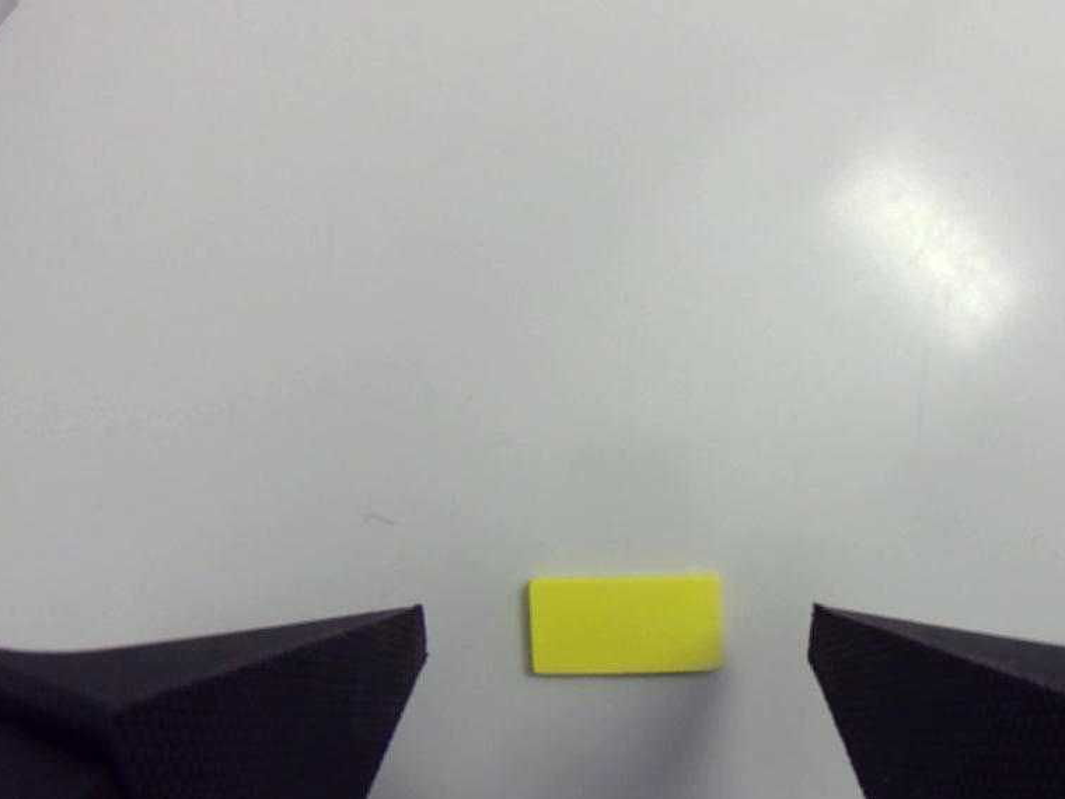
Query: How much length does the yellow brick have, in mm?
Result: approximately 43 millimetres
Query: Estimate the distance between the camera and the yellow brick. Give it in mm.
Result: approximately 136 millimetres
